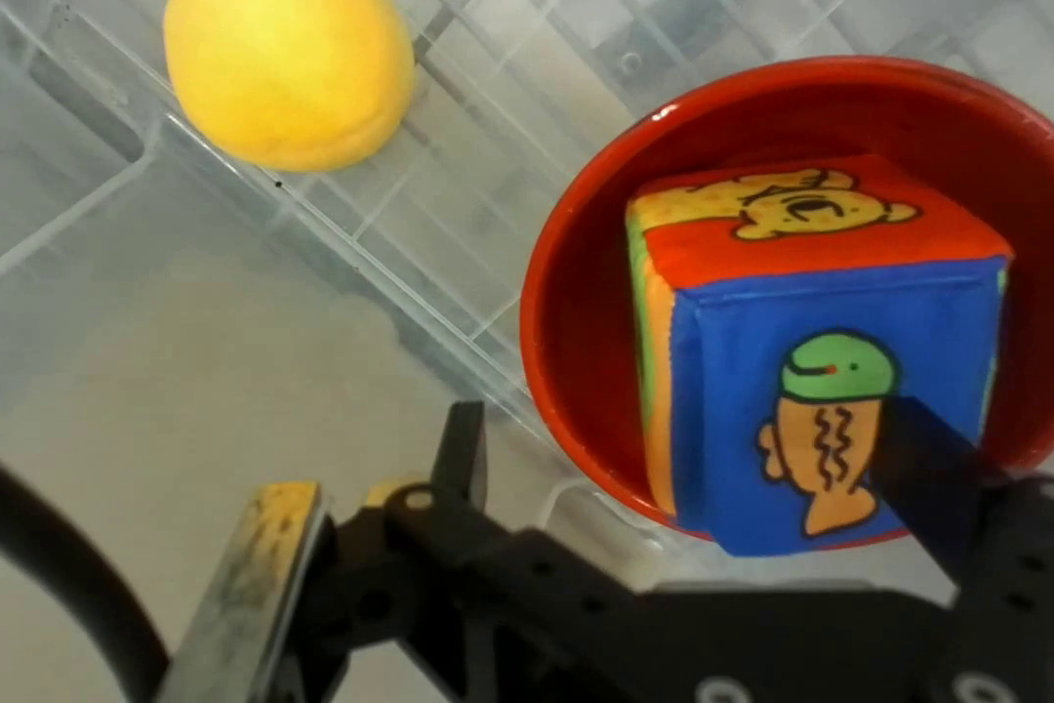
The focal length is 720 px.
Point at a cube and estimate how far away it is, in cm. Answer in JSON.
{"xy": [817, 269], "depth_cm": 14.0}
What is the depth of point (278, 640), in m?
0.084
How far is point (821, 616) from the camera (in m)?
0.091
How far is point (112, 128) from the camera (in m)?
0.263
